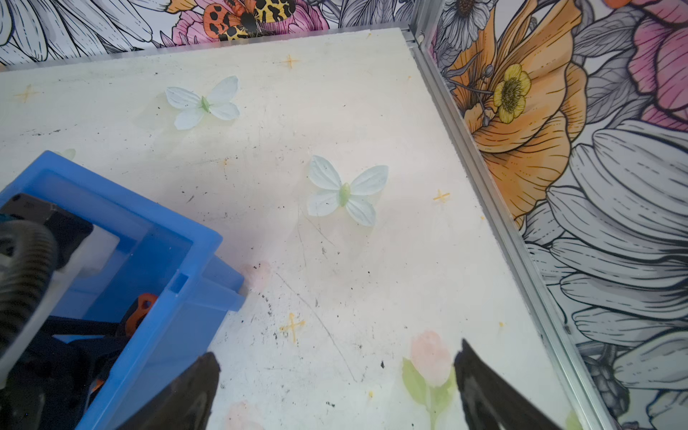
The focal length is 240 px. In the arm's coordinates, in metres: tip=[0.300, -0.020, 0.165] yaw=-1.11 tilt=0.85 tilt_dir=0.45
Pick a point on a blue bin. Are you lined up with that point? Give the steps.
Blue bin: at (163, 262)
Going straight down, the gripper lands at: (332, 344)
Error right in the picture ~ -0.186 m
Error up in the picture ~ 0.078 m
Picture right, in the arm's axes = (cos(yaw), sin(yaw)) = (cos(-1.11), sin(-1.11)) = (0.445, -0.896)
Picture up, in the arm's axes = (-sin(yaw), cos(yaw)) = (0.896, 0.445)
Move = error right * picture right + error up * picture up = -0.186 * (0.445, -0.896) + 0.078 * (0.896, 0.445) = (-0.013, 0.201) m
New position = tip + move = (0.300, -0.020) + (-0.013, 0.201) = (0.287, 0.181) m
Distance to move = sqrt((-0.013)**2 + 0.201**2) = 0.201 m
Lined up (within 0.02 m)? 0.201 >= 0.02, so no
